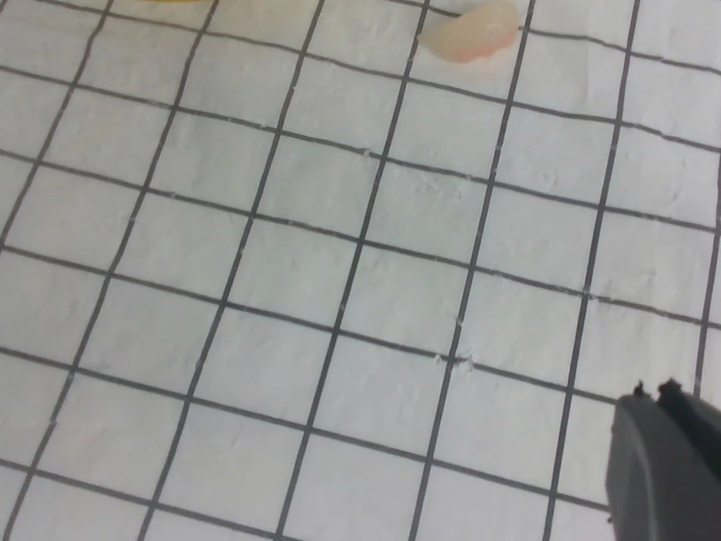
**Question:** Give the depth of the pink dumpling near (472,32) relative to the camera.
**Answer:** 31.8 cm

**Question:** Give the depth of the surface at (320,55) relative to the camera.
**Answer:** 32.0 cm

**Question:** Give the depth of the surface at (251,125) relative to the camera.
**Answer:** 31.0 cm

